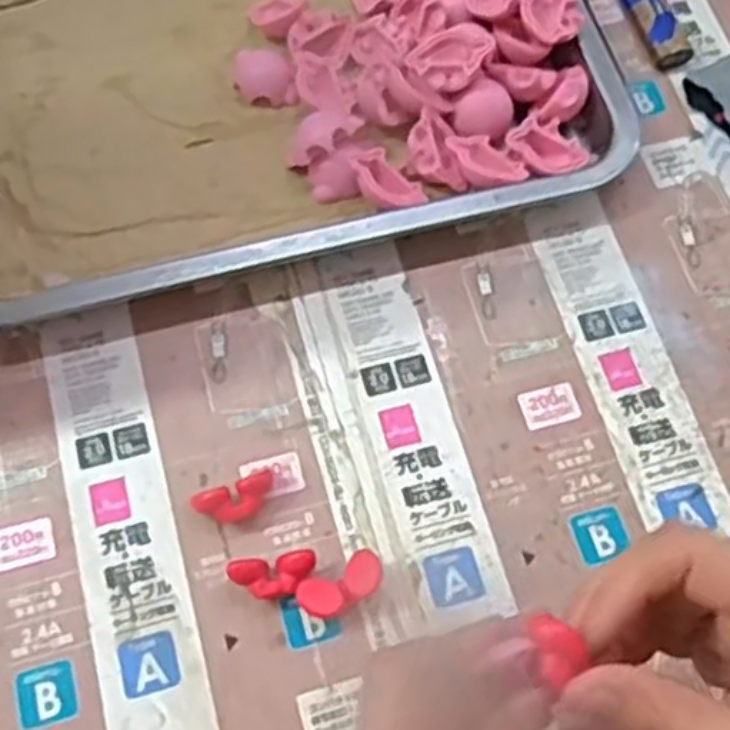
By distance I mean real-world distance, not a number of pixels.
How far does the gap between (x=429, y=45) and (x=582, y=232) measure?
0.355 ft

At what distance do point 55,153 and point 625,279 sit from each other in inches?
10.15

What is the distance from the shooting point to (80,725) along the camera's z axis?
0.33m

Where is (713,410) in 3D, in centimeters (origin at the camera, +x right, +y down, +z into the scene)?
(14.3, 1.9, 38.6)

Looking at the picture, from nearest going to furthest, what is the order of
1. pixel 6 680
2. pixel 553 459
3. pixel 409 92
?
pixel 6 680
pixel 553 459
pixel 409 92

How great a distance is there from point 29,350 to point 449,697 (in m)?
0.23

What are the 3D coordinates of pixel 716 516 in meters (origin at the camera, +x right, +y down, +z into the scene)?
(0.139, 0.060, 0.372)

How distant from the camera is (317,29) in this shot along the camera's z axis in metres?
0.43

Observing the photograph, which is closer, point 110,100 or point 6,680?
point 6,680

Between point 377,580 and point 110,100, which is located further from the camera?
point 110,100

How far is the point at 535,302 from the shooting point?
40.4 cm

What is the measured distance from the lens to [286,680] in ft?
1.12

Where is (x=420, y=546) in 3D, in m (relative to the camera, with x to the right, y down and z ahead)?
(0.021, 0.069, 0.362)

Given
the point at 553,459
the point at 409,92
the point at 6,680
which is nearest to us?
the point at 6,680

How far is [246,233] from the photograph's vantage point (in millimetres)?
407

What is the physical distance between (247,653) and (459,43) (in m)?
0.27

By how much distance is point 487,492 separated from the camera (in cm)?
37.1

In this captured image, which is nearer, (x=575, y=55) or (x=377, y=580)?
(x=377, y=580)

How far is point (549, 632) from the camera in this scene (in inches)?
10.59

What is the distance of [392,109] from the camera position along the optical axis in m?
0.42

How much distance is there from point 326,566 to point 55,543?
0.10 metres

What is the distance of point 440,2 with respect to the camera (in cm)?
44.1

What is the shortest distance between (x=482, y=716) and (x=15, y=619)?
180 millimetres
